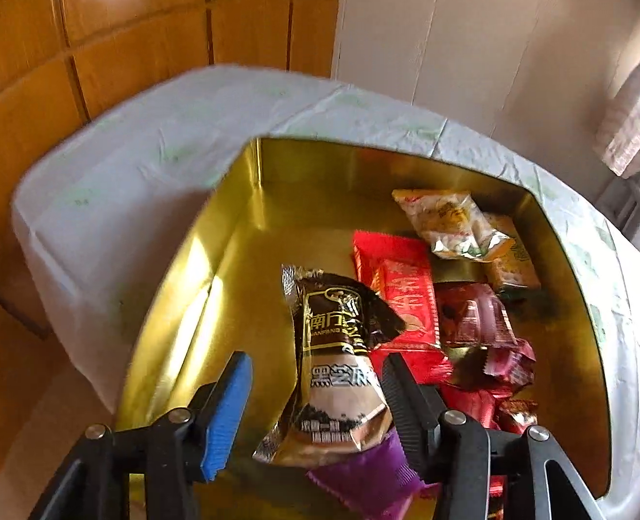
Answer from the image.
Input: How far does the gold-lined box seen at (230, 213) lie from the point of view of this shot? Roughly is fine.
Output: About 22 cm from the camera.
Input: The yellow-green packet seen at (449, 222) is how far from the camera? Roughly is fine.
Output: That's 22 cm.
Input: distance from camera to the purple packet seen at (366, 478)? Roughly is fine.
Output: Looks like 11 cm.
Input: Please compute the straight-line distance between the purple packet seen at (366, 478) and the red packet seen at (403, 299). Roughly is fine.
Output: It's about 11 cm.
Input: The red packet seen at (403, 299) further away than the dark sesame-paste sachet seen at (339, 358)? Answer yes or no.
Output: Yes
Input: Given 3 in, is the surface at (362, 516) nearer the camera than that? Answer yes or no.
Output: No
